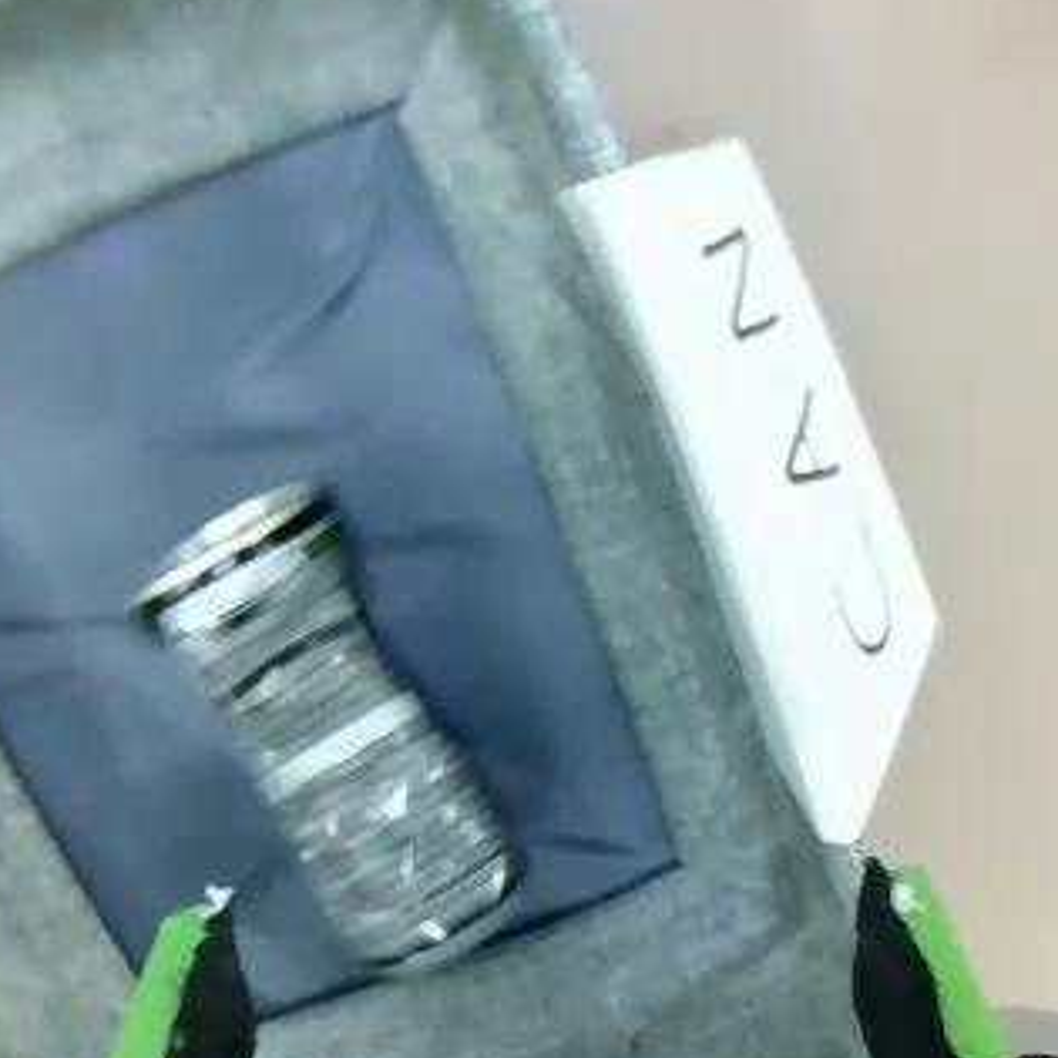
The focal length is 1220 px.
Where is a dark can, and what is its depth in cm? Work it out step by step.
Location: (337, 740)
Edges: (256, 787), (411, 693)
Size in the image = sqrt((411 - 256)^2 + (787 - 693)^2) = 181 px
Physical size: about 4.2 cm
Distance = focal length * physical size / size in the image = 1220 * 4.2 / 181 = 28.3 cm
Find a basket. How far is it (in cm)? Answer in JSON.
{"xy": [535, 89], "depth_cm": 18.8}
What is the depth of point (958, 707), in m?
0.33
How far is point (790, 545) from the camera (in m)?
0.21
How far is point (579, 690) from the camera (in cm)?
31.2
